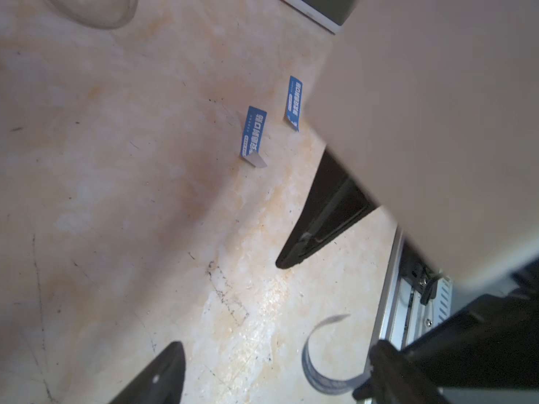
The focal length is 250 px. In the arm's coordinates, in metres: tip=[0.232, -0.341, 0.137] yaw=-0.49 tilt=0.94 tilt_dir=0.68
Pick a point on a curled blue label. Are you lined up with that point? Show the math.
Curled blue label: pixel (317, 381)
Where the gripper would land, going straight down: (205, 334)
Offset right in the image ≈ 0.111 m
Offset up in the image ≈ -0.040 m
Image right, in the arm's axes = (cos(yaw), sin(yaw)) = (cos(-0.49), sin(-0.49)) = (0.882, -0.471)
Image up, in the arm's axes = (-sin(yaw), cos(yaw)) = (0.471, 0.882)
Move = offset right × image right + offset up × image up = 0.111 × (0.882, -0.471) + (-0.040) × (0.471, 0.882) = (0.079, -0.088) m
Target = tip + move = (0.232, -0.341) + (0.079, -0.088) = (0.311, -0.429) m
Length of the move = √(0.079² + (-0.088)²) = 0.118 m
Lined up (within 0.02 m)? 0.118 ≥ 0.02, so no
